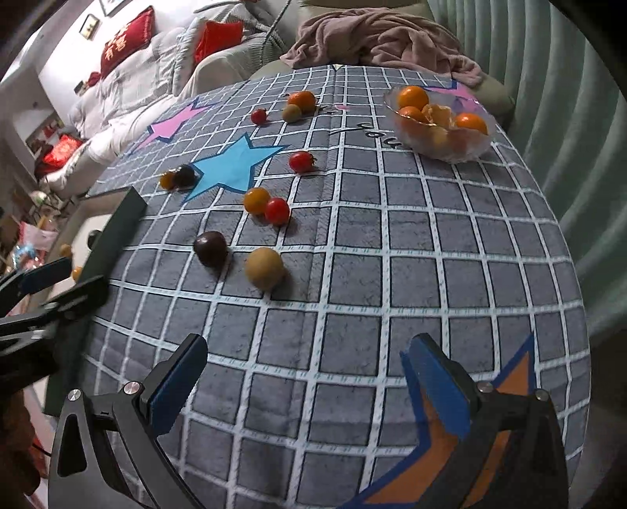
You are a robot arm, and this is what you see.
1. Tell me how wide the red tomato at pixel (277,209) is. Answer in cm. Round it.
2
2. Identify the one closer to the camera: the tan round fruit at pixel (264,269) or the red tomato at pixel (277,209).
tan round fruit
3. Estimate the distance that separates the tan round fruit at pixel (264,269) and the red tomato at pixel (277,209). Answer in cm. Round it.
5
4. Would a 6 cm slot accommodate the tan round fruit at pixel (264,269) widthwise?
yes
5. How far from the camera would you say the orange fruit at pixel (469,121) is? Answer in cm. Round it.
16
